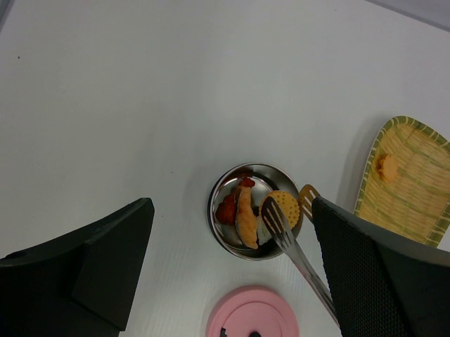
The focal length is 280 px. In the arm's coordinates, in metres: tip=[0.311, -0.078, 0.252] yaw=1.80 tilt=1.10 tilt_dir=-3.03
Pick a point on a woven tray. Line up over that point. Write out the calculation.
Woven tray: pixel (410, 206)
Spot straight below the gripper: (193, 219)
Gap right in the image ≈ 0.339 m
Gap up in the image ≈ 0.022 m
Image right, in the arm's axes = (cos(yaw), sin(yaw)) = (cos(1.80), sin(1.80)) = (-0.227, 0.974)
Image up, in the arm's axes = (-sin(yaw), cos(yaw)) = (-0.974, -0.227)
Move = gap right · image right + gap up · image up = 0.339 · (-0.227, 0.974) + 0.022 · (-0.974, -0.227) = (-0.098, 0.325) m
Goal = tip + move = (0.311, -0.078) + (-0.098, 0.325) = (0.213, 0.247) m
Length of the move = √((-0.098)² + 0.325²) = 0.339 m
Lined up to begin with (within 0.02 m)? 0.339 ≥ 0.02, so no
